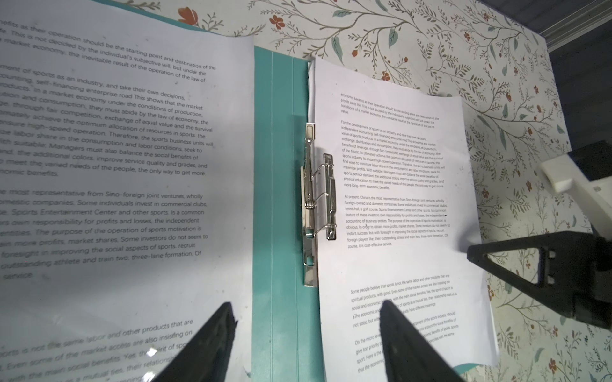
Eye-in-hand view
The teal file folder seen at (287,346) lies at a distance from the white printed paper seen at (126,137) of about 18.6 cm.
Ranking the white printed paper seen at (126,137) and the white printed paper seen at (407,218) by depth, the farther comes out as the white printed paper seen at (407,218).
